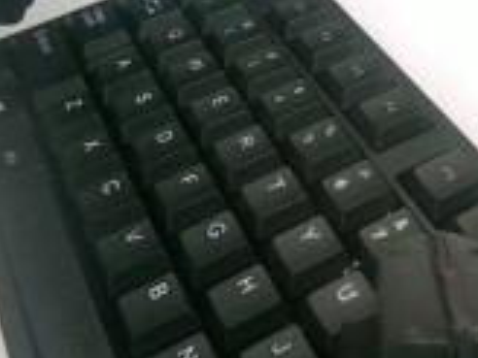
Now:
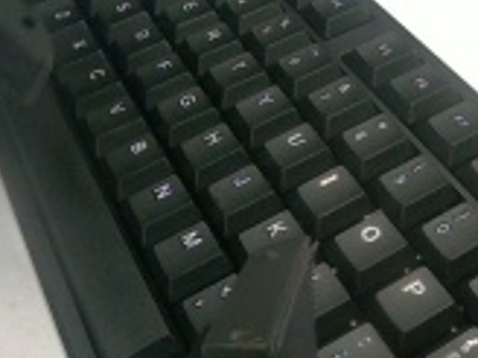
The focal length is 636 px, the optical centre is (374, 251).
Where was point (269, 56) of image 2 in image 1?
[311, 172]
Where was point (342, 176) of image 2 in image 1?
hidden
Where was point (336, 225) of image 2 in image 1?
out of view
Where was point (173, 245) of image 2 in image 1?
out of view
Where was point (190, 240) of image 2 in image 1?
out of view
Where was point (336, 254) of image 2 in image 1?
out of view
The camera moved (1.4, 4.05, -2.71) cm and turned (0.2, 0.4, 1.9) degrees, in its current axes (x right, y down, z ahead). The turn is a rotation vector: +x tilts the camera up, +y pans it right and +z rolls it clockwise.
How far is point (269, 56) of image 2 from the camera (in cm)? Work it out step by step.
Same point in image 1: (311, 172)
Lens distortion: small
Corrected for the turn = (311, 172) rotated by (-0.2, -0.4, -1.9) degrees = (304, 176)
Shift in y = 176 - 56 = 120 px
Pixels from centre = 176 - 251 = -75 px
Depth = (focal length * move down - pixels from centre * move ahead) / shift = (636 * 4.05 - (-75) * (-2.71)) / 120 = (2575.8 - 203.25) / 120 = 2372.55 / 120 = 19.8 cm
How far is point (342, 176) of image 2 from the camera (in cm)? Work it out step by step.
Same point in image 1: hidden, so can't triangulate
Depth by eye: about 16.3 cm
